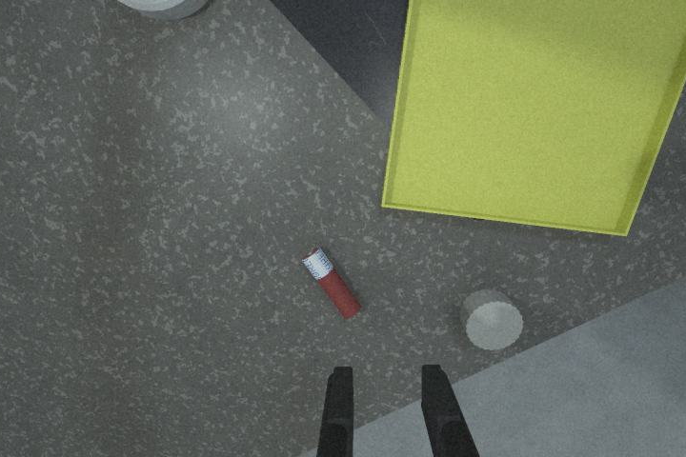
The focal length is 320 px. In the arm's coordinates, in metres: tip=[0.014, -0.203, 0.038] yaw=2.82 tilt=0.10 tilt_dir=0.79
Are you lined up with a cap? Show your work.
Cap: at (491, 319)
Spot straight below the gripper: (381, 270)
Offset right in the picture ~ 0.091 m
Offset up in the picture ~ -0.035 m
Picture right, in the arm's axes = (cos(yaw), sin(yaw)) = (cos(2.82), sin(2.82)) = (-0.949, 0.316)
Picture up, in the arm's axes = (-sin(yaw), cos(yaw)) = (-0.316, -0.949)
Move = offset right * picture right + offset up * picture up = 0.091 * (-0.949, 0.316) + (-0.035) * (-0.316, -0.949) = (-0.075, 0.062) m
Target = tip + move = (0.014, -0.203) + (-0.075, 0.062) = (-0.061, -0.141) m
Length of the move = sqrt((-0.075)**2 + 0.062**2) = 0.097 m
Lined up (within 0.02 m)? 0.097 >= 0.02, so no
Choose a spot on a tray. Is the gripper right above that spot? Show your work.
Tray: at (537, 107)
Spot straight below the gripper: (381, 270)
Offset right in the picture ~ 0.114 m
Offset up in the picture ~ 0.131 m
Picture right, in the arm's axes = (cos(yaw), sin(yaw)) = (cos(2.82), sin(2.82)) = (-0.949, 0.316)
Picture up, in the arm's axes = (-sin(yaw), cos(yaw)) = (-0.316, -0.949)
Move = offset right * picture right + offset up * picture up = 0.114 * (-0.949, 0.316) + 0.131 * (-0.316, -0.949) = (-0.150, -0.088) m
Target = tip + move = (0.014, -0.203) + (-0.150, -0.088) = (-0.136, -0.291) m
Length of the move = sqrt((-0.150)**2 + (-0.088)**2) = 0.174 m
Lined up (within 0.02 m)? 0.174 >= 0.02, so no
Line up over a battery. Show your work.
Battery: at (332, 283)
Spot straight below the gripper: (381, 270)
Offset right in the picture ~ -0.041 m
Offset up in the picture ~ -0.003 m
Picture right, in the arm's axes = (cos(yaw), sin(yaw)) = (cos(2.82), sin(2.82)) = (-0.949, 0.316)
Picture up, in the arm's axes = (-sin(yaw), cos(yaw)) = (-0.316, -0.949)
Move = offset right * picture right + offset up * picture up = -0.041 * (-0.949, 0.316) + (-0.003) * (-0.316, -0.949) = (0.040, -0.010) m
Target = tip + move = (0.014, -0.203) + (0.040, -0.010) = (0.054, -0.213) m
Length of the move = sqrt(0.040**2 + (-0.010)**2) = 0.041 m
Lined up already (within 0.02 m)? 0.041 >= 0.02, so no
